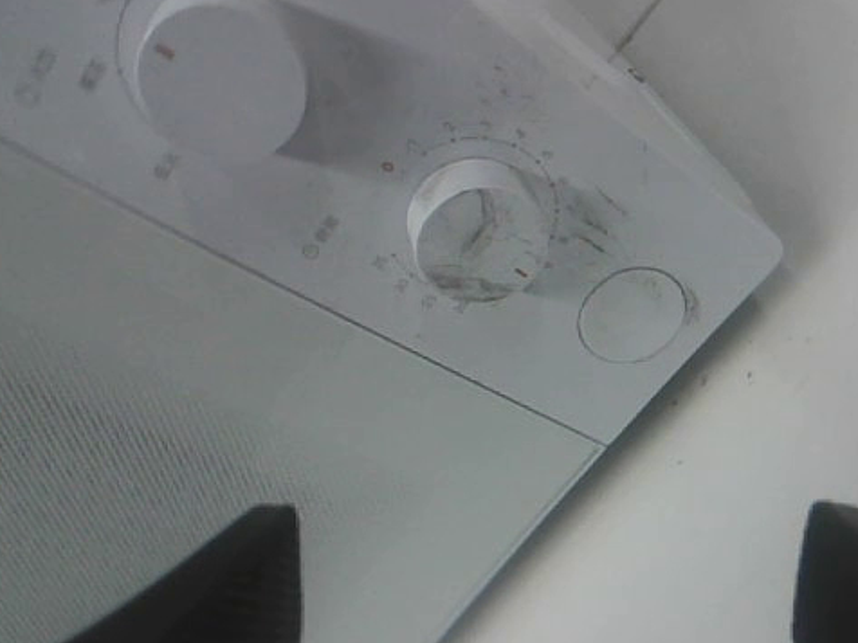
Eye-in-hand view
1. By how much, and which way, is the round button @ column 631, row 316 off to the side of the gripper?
Right: 0.03 meters
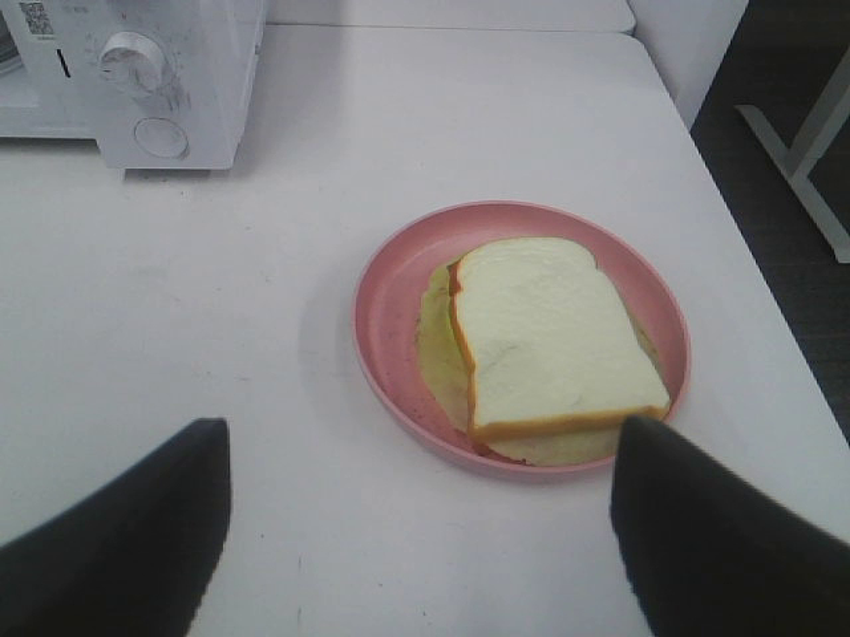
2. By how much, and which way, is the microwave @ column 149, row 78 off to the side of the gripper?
Left: 0.17 meters
